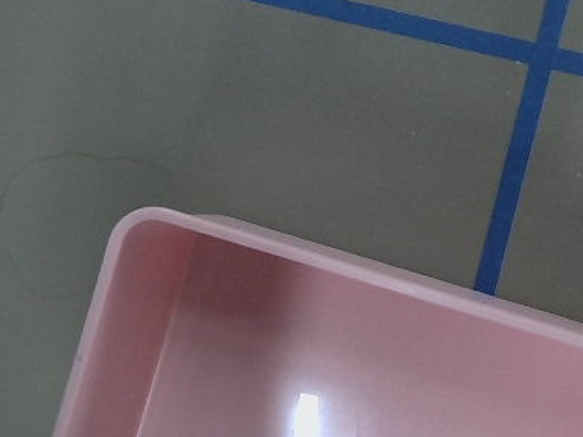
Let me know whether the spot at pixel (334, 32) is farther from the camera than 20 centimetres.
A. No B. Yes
B
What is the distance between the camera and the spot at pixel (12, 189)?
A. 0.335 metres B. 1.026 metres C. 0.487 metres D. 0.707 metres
A
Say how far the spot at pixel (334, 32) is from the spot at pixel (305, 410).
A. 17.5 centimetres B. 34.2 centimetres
A
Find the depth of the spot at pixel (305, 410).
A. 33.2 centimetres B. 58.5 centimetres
A
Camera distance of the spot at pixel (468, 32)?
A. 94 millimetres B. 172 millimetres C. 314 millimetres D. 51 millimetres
C
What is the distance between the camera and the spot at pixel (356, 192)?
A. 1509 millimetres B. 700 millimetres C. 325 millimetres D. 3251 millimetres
C
